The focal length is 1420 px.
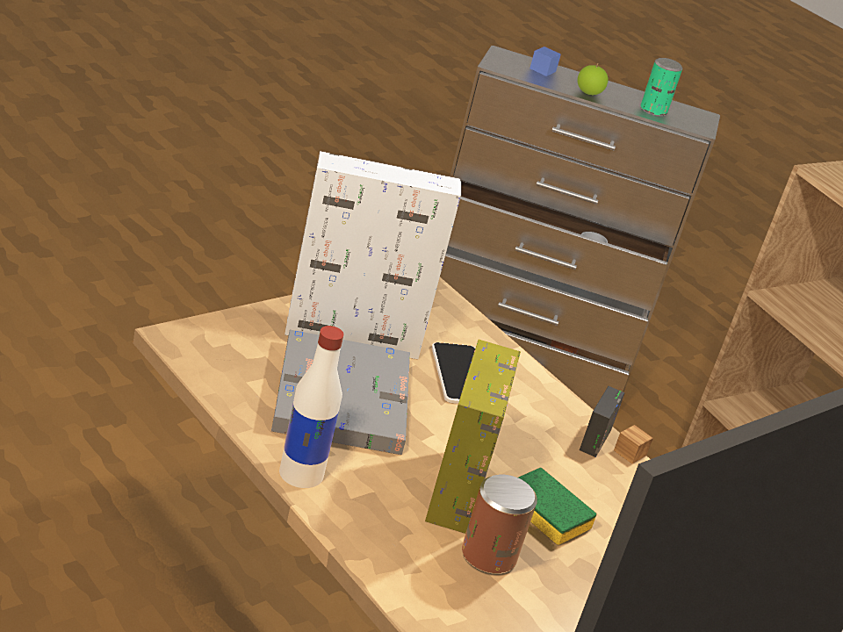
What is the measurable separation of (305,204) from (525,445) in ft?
7.152

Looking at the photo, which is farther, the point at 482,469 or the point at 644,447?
the point at 644,447

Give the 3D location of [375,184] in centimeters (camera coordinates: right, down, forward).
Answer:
(-6.6, -18.7, 201.7)

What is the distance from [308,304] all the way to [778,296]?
125.9 cm

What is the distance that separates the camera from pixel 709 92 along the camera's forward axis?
5.547 metres

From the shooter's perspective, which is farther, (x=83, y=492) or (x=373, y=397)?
(x=83, y=492)

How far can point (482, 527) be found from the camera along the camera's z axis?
1779mm

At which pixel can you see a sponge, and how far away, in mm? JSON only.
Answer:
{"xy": [558, 508], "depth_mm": 1907}

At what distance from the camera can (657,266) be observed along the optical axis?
336.6 centimetres

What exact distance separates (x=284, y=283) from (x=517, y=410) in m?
1.709

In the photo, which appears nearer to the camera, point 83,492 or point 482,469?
point 482,469

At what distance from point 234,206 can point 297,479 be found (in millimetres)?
2250

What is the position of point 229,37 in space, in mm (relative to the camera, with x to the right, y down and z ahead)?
(-676, -983, 5003)

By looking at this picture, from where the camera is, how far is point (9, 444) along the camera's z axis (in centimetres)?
299.2

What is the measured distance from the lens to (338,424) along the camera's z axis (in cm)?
195.8

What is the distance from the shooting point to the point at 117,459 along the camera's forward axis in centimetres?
302.6

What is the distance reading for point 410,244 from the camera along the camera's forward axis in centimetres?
206.9

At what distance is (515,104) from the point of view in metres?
3.339

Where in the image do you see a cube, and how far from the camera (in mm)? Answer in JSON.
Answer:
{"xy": [633, 444], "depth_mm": 2060}
